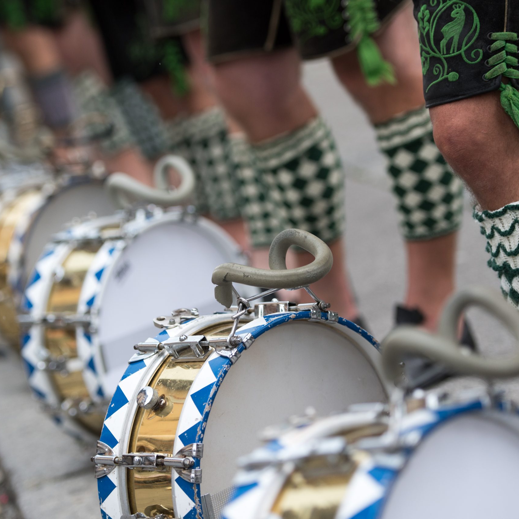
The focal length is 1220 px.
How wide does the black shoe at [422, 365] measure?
0.11 meters
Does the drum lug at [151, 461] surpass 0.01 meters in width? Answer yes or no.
Yes
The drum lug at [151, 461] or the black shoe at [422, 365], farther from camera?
The black shoe
